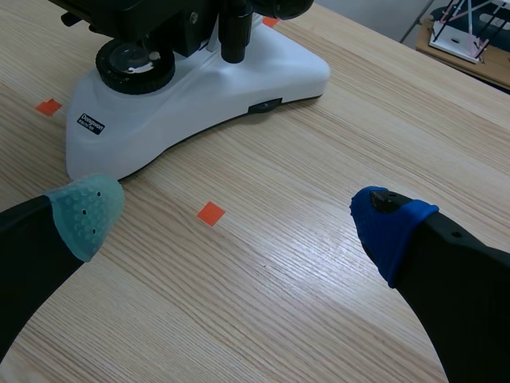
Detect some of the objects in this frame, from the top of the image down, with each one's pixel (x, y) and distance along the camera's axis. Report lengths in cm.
- white and black microscope: [170, 72], 26.5 cm
- orange tape square: [49, 108], 33.0 cm
- orange tape square: [210, 214], 29.7 cm

